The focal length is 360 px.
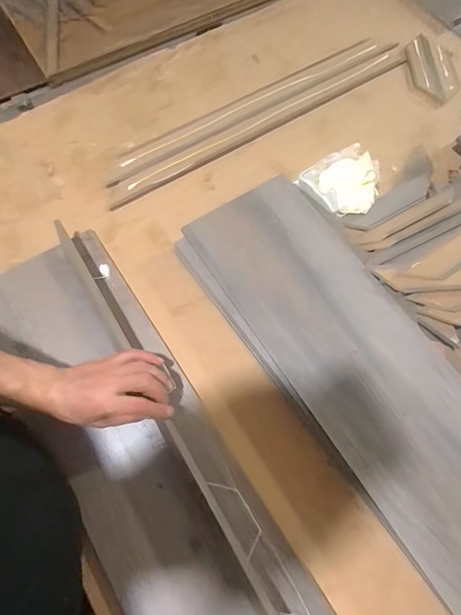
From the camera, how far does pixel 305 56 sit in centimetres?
70.0

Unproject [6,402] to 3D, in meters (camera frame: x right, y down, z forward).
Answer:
(-0.244, 0.103, 0.386)

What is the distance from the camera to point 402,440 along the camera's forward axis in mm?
442

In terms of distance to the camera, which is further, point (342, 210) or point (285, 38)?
point (285, 38)

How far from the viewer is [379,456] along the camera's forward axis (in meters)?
0.44

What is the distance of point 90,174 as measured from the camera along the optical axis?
622 mm

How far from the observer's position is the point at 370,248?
559 mm

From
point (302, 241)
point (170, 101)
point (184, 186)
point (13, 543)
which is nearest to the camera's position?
point (13, 543)

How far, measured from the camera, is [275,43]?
0.72 meters

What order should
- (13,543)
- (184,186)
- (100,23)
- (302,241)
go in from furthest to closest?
(100,23) > (184,186) > (302,241) > (13,543)

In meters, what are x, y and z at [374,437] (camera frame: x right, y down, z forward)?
(0.183, 0.165, 0.451)

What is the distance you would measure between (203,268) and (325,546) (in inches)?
15.53

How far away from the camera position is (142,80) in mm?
684

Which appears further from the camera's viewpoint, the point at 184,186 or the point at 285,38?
the point at 285,38

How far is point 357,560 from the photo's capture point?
42.0 cm

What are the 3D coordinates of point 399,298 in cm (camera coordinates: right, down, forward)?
(24.2, -1.3, 50.8)

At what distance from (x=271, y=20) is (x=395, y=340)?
2.275ft

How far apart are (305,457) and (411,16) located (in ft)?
2.86

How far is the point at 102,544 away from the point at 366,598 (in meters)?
0.31

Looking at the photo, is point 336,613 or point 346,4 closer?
point 336,613

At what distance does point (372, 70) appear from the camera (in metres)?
0.69

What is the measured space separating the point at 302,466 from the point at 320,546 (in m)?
0.09

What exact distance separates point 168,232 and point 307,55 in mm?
466
